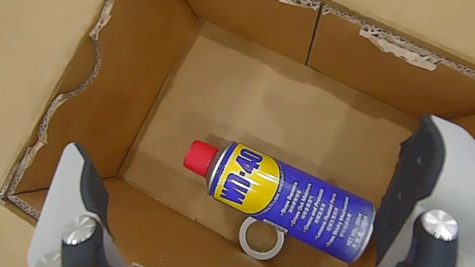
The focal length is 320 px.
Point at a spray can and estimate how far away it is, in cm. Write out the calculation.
Location: (329, 218)
Opposite edges: (265, 222), (292, 167)
Apparent size = √((292 - 265)² + (222 - 167)²) = 61 px
Real size ≈ 5.9 cm
Distance from the camera = focal length · real size / apparent size = 320 · 5.9 / 61 = 31.0 cm
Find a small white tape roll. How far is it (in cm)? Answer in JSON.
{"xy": [276, 248], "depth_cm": 34.5}
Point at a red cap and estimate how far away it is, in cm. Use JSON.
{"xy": [200, 155], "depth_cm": 32.4}
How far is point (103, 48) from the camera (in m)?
0.25
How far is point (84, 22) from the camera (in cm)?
23.1
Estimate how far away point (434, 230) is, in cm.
7.3
